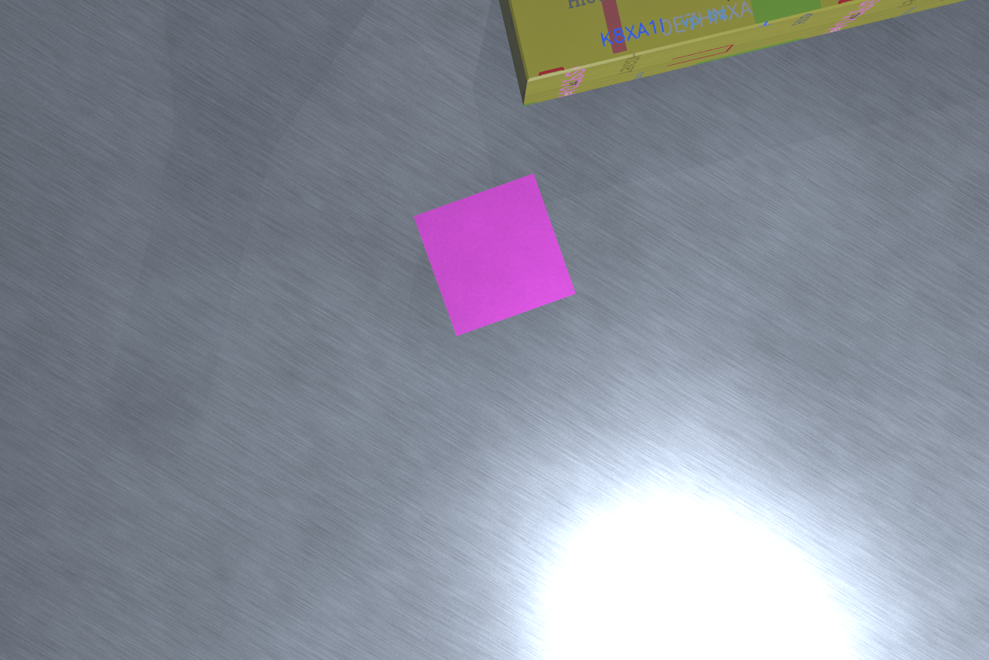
The estimated depth of the cube at (494, 254) from the camera is 0.248 metres.
Between pixel (506, 263) and pixel (825, 431), the one that comes first in depth is pixel (506, 263).
The straight-line distance between pixel (825, 431) and the cube at (494, 254) is 0.149 metres.
Looking through the camera, pixel (331, 520) is about 0.294 metres away.
In this image, the depth of pixel (541, 318) is roughly 0.291 metres.
Pixel (600, 55) lies at roughly 0.253 metres from the camera.
The distance from the camera to pixel (389, 449) is 0.293 metres.
